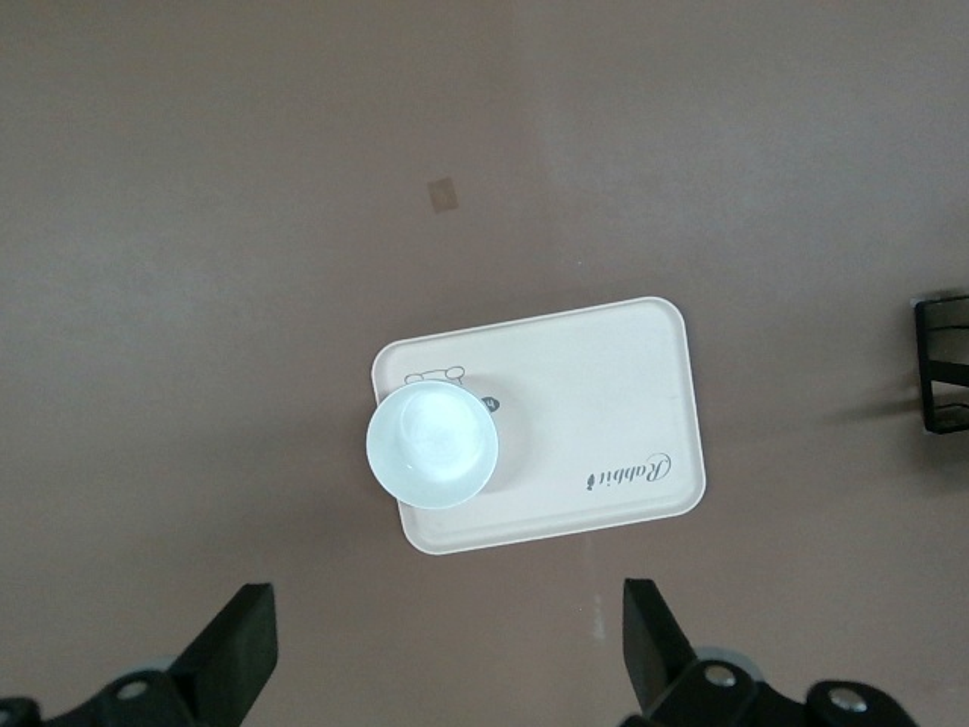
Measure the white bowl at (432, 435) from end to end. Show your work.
True size ~ 11.8 cm
Edges: (367, 444), (497, 444)
Size in pixels = 497 - 367 = 130 px
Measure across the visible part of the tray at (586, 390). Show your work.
True size ~ 21.8 cm
Edges: (522, 320), (560, 534)
Size in pixels = sqrt((560 - 522)**2 + (534 - 320)**2) = 217 px
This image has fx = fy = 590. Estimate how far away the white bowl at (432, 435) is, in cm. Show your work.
Distance = focal length * true size / size in pixels = 590 * 11.8 / 130 = 53.6 cm
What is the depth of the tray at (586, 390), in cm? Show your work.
Distance = focal length * true size / size in pixels = 590 * 21.8 / 217 = 59.3 cm
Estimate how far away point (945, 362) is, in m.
0.54
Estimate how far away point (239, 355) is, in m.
0.58
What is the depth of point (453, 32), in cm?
53.9
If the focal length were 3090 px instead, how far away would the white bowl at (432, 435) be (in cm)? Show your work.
Distance = focal length * true size / size in pixels = 3090 * 11.8 / 130 = 280.5 cm
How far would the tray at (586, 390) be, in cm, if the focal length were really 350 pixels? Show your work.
Distance = focal length * true size / size in pixels = 350 * 21.8 / 217 = 35.2 cm
